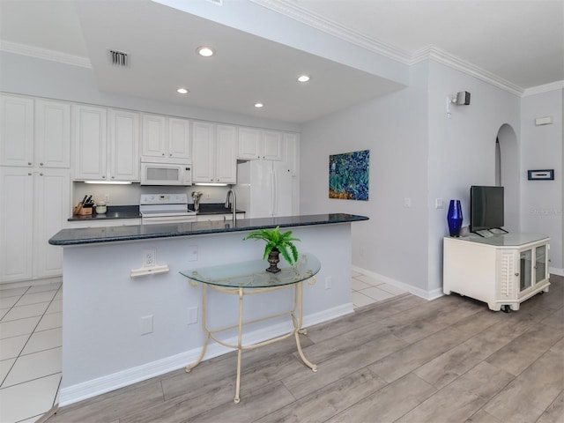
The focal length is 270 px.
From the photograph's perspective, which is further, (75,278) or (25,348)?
(25,348)

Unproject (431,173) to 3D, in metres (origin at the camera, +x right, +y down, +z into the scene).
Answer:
(1.78, -0.46, 3.26)

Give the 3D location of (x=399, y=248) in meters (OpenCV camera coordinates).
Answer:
(1.56, 0.50, 3.63)

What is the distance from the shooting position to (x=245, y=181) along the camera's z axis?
4.70 metres

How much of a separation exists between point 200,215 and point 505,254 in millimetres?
3927

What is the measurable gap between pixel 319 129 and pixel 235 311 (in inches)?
148

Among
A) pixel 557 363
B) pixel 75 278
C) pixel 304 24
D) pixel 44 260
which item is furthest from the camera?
pixel 44 260

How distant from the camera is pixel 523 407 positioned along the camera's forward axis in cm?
163

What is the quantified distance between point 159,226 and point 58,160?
2.70m

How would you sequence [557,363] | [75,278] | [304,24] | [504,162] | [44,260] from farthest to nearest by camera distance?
[504,162], [44,260], [304,24], [557,363], [75,278]

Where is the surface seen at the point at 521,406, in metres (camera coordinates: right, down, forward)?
(1.43, 1.17, 1.64)

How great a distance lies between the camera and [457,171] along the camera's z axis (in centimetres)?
352

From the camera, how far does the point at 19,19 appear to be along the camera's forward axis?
2.79m

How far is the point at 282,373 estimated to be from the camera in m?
1.92

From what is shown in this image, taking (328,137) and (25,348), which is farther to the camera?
(328,137)

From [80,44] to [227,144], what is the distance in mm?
2248

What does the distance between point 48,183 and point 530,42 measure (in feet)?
19.6

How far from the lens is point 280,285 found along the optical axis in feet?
5.53

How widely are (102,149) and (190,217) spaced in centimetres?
151

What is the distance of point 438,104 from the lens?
3.29 m

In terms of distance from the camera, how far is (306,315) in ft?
8.49

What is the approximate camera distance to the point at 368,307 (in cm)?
302

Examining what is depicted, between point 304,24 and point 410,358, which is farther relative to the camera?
point 304,24
